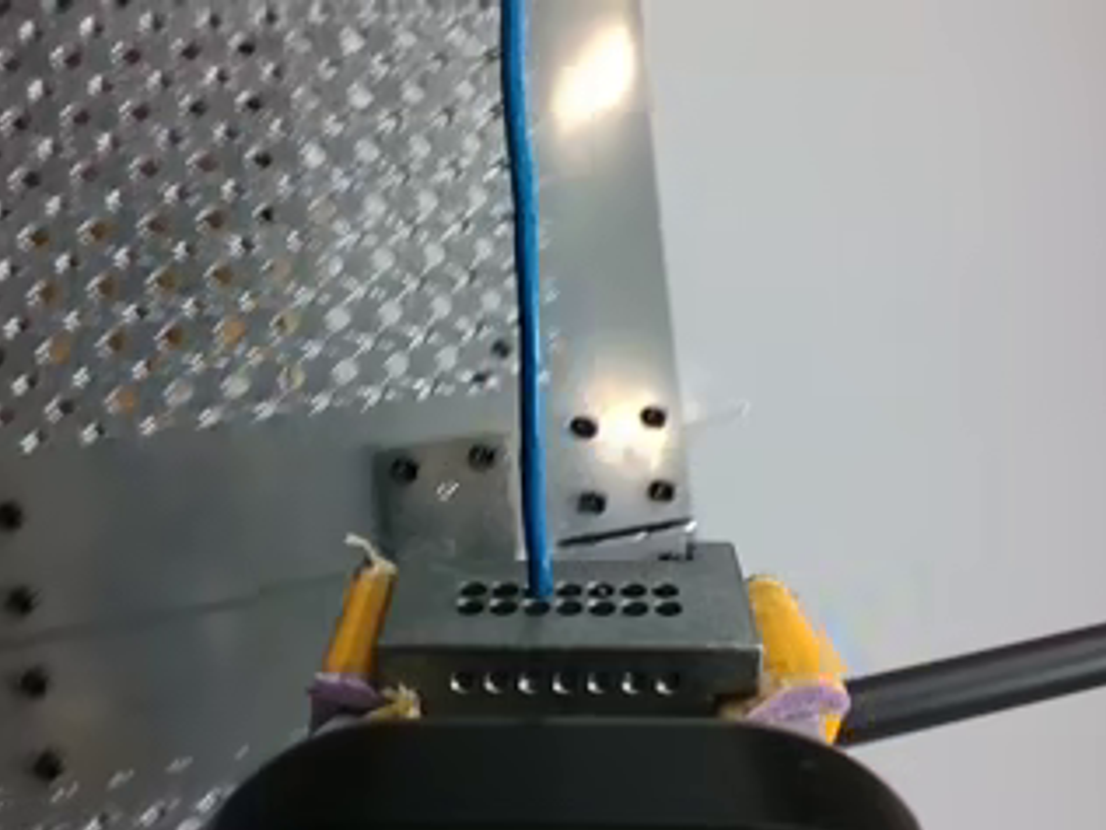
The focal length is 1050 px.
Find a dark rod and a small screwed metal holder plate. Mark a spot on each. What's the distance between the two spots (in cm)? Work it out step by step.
Dark rod: at (1076, 653), depth ≈ 50.6 cm
Small screwed metal holder plate: at (432, 485), depth ≈ 40.3 cm
Difference across the image ≈ 30.8 cm
Depth difference = 50.6 - 40.3 = 10.3 cm
Straight-line distance = sqrt(difference across the image^2 + depth difference^2) = sqrt(30.8^2 + 10.3^2) = 32.5 cm
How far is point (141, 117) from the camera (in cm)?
38.1
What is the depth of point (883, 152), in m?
0.459
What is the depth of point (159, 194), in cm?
38.1
